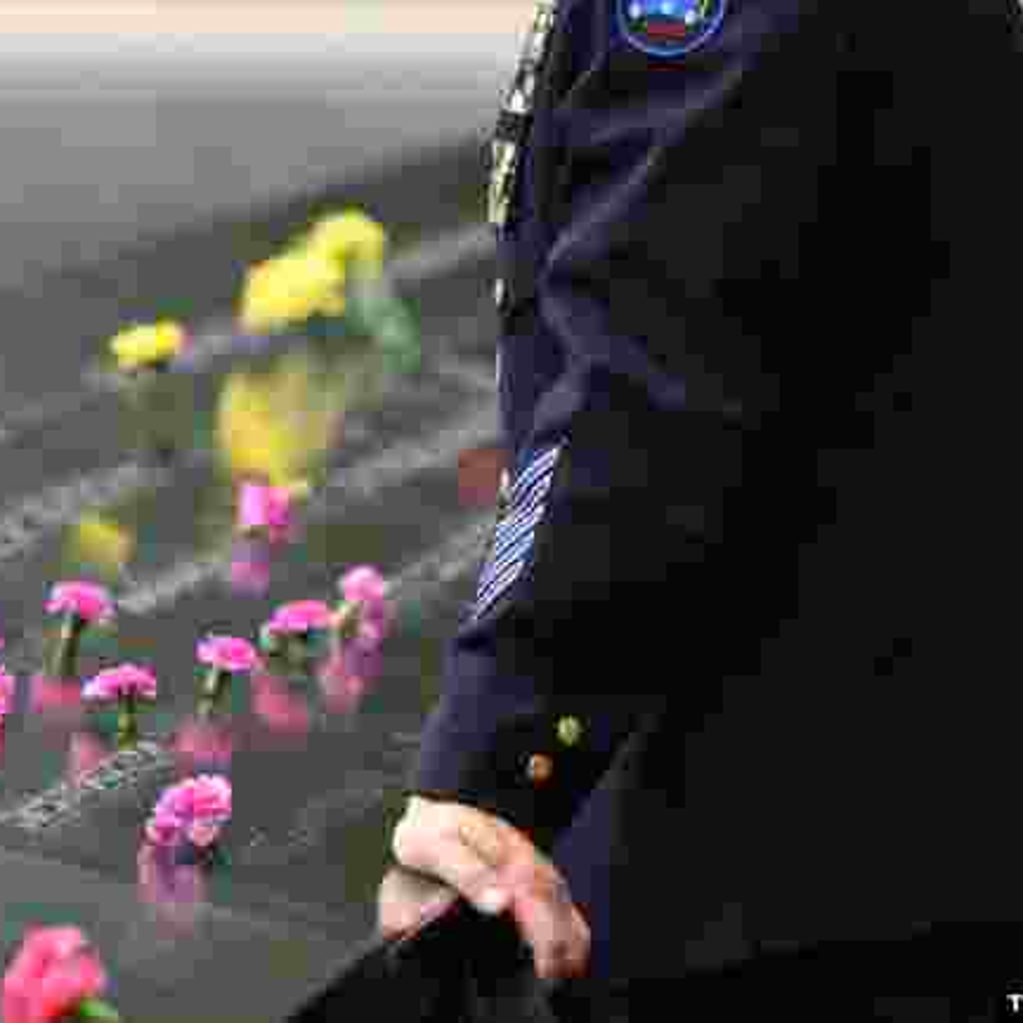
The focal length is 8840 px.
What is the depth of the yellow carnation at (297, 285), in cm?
997.7
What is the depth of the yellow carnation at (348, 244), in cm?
1053.1
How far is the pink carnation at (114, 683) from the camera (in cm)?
701.2
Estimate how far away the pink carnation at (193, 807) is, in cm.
645.3
